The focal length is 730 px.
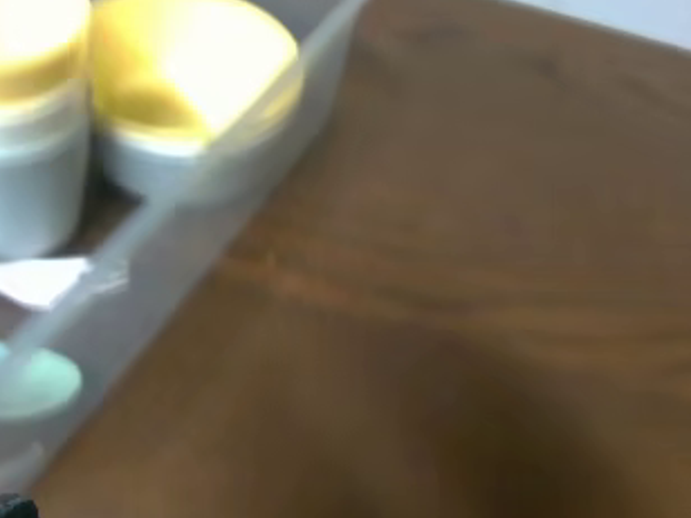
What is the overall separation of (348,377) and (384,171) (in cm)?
14.8

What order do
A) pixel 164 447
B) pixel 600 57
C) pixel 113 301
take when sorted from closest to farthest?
pixel 113 301 → pixel 164 447 → pixel 600 57

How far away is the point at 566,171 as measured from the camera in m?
0.466

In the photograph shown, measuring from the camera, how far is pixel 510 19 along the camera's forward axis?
1.903ft

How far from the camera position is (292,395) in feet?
1.078

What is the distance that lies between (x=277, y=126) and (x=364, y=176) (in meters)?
0.089

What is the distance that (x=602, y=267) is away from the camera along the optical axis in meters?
0.413

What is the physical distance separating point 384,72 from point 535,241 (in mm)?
167

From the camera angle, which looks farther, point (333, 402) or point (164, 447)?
point (333, 402)

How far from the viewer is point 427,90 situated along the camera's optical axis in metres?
0.499

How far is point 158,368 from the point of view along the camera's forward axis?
32.7cm

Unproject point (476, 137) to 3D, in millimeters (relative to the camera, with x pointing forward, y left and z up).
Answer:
(474, -86, 78)

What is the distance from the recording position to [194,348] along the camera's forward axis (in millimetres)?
337

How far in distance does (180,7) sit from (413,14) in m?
0.217

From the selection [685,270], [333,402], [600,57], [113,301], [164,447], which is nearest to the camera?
[113,301]

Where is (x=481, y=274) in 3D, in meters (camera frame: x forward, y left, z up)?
(0.395, -0.075, -0.009)

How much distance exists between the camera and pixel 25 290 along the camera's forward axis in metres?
0.333

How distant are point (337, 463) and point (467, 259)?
0.145m

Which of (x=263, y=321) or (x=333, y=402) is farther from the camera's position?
(x=263, y=321)

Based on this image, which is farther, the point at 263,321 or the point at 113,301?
the point at 263,321

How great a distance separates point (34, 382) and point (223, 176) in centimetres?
12.6

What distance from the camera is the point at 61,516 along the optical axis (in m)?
0.278

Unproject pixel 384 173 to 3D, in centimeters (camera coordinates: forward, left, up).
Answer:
(43.7, -2.4, 5.0)
